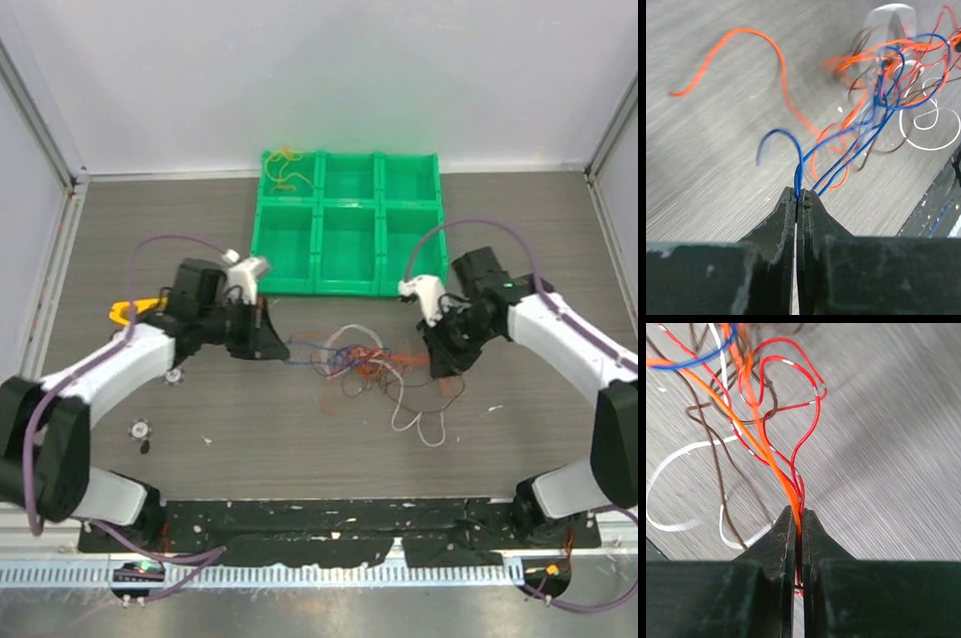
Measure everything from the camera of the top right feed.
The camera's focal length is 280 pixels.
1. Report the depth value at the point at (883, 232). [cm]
I'd say 35.1 cm.
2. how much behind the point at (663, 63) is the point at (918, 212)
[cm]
20.9 cm behind.
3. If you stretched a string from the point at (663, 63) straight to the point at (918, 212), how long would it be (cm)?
Roughly 35.7 cm.
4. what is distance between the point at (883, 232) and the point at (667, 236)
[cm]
The distance is about 25.0 cm.
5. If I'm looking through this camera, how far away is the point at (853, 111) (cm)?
About 29.5 cm from the camera.
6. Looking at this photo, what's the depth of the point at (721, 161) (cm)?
Somewhere near 21.6 cm.
